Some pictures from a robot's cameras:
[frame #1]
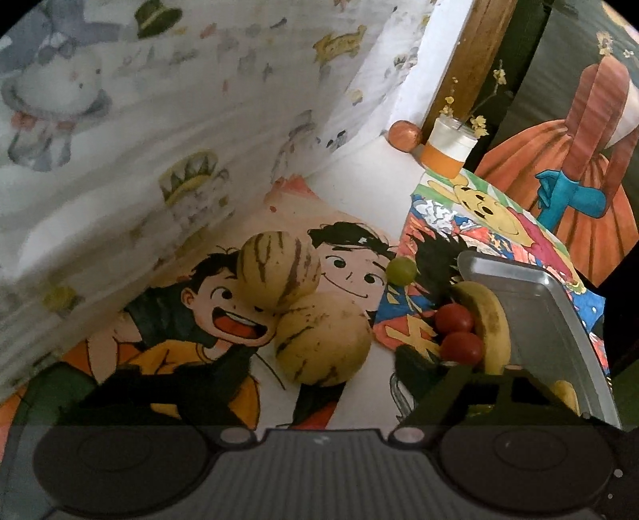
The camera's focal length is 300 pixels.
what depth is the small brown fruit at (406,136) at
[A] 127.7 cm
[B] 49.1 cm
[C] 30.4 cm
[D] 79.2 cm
[B]
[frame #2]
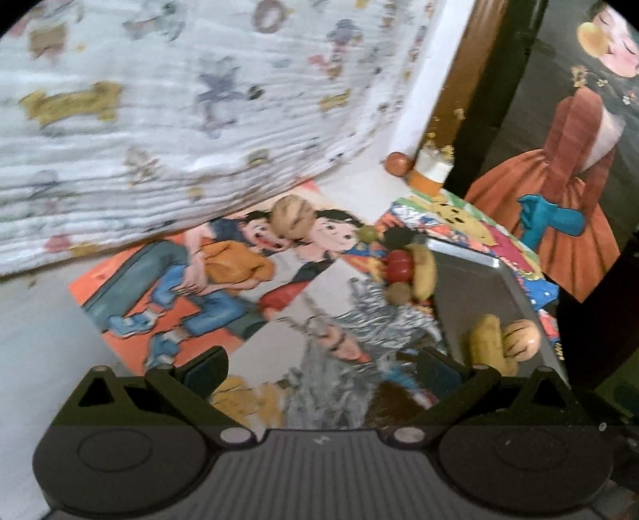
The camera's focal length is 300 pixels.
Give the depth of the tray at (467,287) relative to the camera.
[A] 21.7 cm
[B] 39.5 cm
[B]
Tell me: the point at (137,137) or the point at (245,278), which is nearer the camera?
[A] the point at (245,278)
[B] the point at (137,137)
[B]
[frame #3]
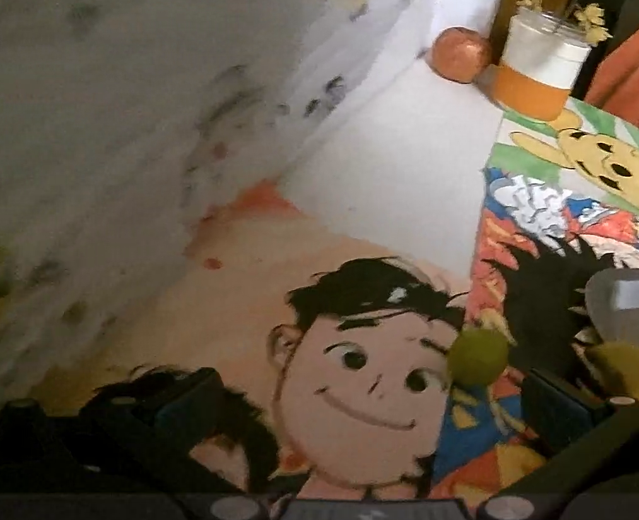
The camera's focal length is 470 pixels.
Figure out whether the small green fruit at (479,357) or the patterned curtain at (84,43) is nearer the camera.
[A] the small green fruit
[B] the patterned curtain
[B]
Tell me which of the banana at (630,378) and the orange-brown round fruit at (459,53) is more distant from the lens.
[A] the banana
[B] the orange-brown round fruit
[B]
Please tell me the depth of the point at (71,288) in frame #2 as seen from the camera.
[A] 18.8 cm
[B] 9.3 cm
[A]
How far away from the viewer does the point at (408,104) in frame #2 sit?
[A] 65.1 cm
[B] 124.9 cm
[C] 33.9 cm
[A]
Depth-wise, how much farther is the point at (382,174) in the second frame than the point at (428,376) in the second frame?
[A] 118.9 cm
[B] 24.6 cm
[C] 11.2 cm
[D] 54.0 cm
[D]
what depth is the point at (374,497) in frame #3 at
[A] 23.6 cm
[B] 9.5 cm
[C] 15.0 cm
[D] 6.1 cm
[C]
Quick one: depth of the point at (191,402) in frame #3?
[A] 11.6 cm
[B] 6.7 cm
[A]
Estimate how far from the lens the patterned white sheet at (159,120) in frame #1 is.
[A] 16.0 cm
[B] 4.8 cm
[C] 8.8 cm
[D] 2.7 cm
[C]
